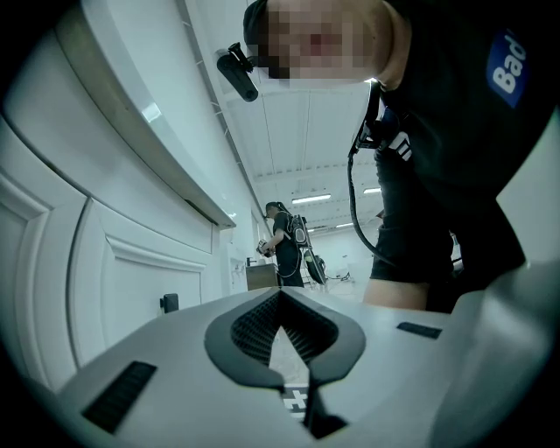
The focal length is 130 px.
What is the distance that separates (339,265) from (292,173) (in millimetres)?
3941

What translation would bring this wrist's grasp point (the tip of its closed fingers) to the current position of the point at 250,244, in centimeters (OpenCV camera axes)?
(-59.7, 35.5, 240.4)

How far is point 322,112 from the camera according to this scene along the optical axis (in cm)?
186.7

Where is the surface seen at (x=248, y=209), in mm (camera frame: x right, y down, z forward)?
(-735, -317, 2890)

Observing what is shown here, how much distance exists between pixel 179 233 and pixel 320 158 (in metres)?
3.312

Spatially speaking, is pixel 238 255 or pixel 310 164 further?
pixel 310 164

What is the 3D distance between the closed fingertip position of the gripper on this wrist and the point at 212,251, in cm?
30.2

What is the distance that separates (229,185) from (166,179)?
1.906 meters

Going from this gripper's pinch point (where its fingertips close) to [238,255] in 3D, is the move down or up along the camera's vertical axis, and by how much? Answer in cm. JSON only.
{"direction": "down", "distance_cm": 19.3}

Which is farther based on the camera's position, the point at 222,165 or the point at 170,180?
the point at 222,165

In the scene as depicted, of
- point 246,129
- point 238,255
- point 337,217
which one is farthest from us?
point 337,217

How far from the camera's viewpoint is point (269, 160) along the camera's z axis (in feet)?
9.089

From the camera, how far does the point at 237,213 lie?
2.096m

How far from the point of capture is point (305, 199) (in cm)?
380.4

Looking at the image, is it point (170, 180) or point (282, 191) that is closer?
point (170, 180)

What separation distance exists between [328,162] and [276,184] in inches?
58.10

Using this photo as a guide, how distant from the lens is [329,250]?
5.042 meters

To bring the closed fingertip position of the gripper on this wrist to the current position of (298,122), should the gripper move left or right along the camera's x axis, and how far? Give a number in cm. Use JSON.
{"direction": "right", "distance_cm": 31.4}

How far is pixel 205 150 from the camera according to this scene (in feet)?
3.979

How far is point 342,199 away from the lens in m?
4.688

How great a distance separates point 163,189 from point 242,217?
2.230 meters

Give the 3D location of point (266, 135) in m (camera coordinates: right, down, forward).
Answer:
(-0.270, -1.655, 2.184)

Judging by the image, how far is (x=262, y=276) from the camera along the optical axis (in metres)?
1.530

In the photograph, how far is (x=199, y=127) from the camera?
3.520ft

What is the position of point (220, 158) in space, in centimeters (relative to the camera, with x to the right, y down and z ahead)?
(-85.0, -92.2, 166.7)

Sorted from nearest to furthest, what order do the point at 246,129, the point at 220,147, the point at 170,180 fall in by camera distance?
the point at 170,180, the point at 220,147, the point at 246,129

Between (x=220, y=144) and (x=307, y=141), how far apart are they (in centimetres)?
171.4
